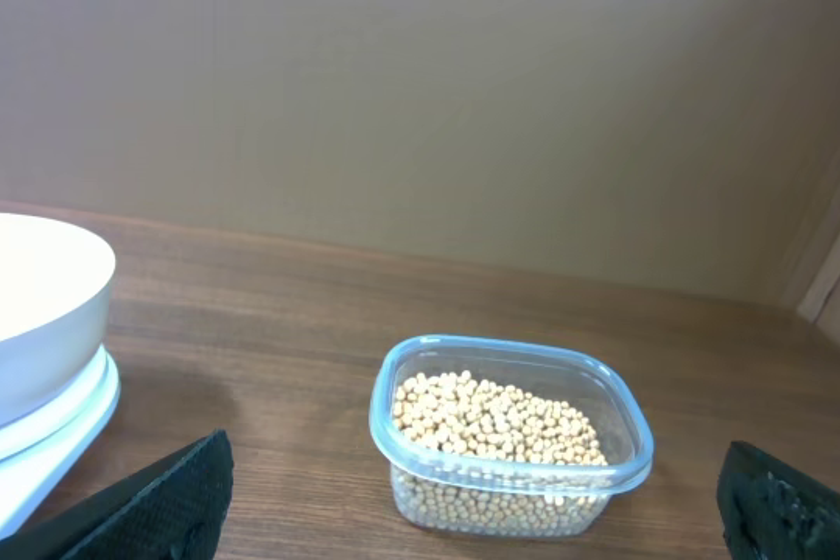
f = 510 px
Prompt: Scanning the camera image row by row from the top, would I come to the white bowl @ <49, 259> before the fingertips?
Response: Yes.

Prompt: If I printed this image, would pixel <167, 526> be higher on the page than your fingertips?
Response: No.

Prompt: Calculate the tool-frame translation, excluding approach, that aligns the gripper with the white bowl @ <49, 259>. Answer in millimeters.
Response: Left 279 mm / down 51 mm.

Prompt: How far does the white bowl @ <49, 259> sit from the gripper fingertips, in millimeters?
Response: About 362 mm.

